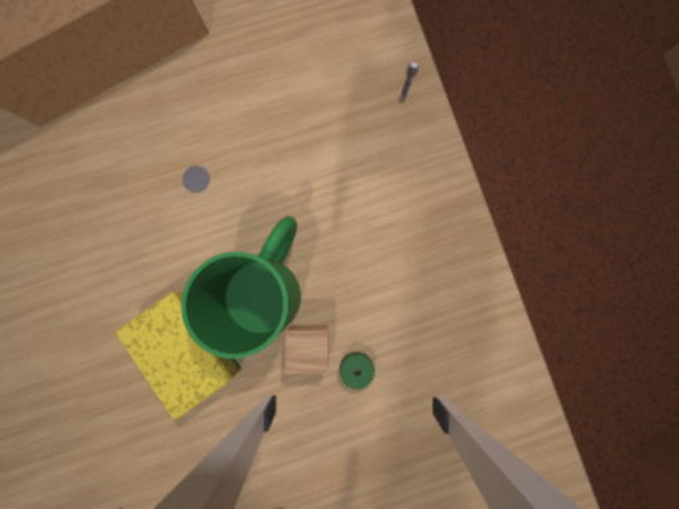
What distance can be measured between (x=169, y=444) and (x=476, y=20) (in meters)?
1.374

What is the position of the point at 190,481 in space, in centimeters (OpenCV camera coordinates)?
(-3.7, 5.6, 7.7)

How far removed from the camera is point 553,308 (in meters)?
0.993

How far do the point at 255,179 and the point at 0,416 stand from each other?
0.298m

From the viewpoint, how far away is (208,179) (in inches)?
11.23

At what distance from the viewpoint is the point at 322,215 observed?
0.286m

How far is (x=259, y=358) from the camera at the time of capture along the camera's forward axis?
277 mm

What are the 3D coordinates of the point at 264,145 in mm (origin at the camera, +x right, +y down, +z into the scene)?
(-69, -101, 290)

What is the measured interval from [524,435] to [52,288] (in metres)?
0.435

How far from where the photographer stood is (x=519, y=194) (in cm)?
101.8

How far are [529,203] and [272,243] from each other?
1.050m

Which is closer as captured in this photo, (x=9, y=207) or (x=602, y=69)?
(x=9, y=207)

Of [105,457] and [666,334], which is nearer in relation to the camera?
[105,457]

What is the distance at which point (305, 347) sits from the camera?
0.807ft

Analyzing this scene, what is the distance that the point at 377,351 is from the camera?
0.279 meters

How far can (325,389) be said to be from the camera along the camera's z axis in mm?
276

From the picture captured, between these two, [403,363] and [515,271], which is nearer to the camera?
[403,363]
